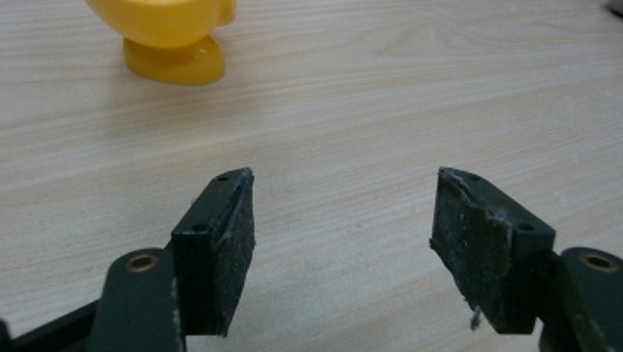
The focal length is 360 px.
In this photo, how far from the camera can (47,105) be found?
16.3 centimetres

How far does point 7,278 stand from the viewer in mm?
121

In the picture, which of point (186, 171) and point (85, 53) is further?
point (85, 53)

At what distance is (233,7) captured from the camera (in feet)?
0.577

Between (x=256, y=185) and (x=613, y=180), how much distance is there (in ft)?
0.641

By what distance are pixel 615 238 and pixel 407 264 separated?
11.3 centimetres

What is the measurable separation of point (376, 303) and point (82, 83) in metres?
0.169

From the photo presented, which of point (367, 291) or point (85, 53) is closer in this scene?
point (367, 291)

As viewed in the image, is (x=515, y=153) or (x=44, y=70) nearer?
(x=44, y=70)

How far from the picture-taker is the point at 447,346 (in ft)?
0.437

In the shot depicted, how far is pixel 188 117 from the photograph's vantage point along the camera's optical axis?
6.83 inches

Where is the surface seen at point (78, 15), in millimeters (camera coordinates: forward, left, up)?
(201, 132, 91)

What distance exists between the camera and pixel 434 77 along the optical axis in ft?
0.736

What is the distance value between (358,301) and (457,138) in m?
0.111

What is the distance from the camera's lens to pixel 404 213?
16.3 cm

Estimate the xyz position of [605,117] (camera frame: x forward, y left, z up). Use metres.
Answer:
(0.226, -0.189, 0.038)

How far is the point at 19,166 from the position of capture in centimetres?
14.4
